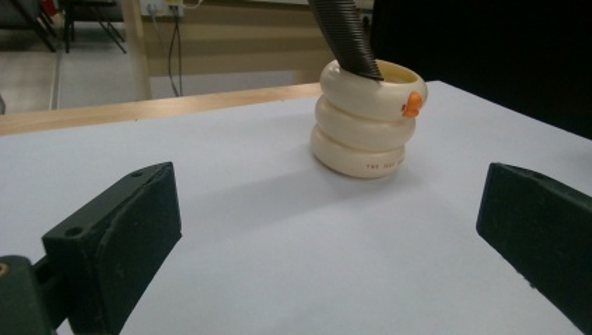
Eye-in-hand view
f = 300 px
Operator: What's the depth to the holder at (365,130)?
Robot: 27.4cm
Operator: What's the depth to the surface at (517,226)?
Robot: 7.9cm
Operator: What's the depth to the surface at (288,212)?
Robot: 25.5cm
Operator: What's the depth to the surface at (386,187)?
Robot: 30.3cm
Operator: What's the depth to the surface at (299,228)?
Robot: 24.2cm
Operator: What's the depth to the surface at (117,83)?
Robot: 215.9cm
